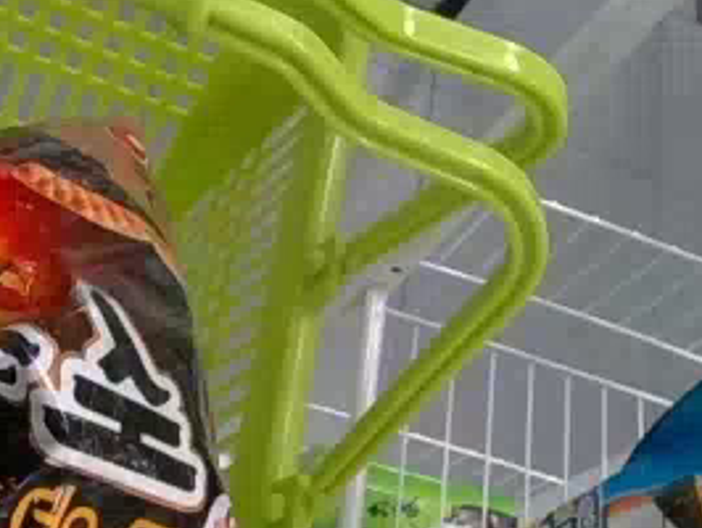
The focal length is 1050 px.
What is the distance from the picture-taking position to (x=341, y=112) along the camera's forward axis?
0.20 m

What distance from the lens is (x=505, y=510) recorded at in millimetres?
786

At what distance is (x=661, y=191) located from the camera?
5.807 feet

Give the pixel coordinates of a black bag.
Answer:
(98, 431)

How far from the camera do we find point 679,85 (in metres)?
1.91
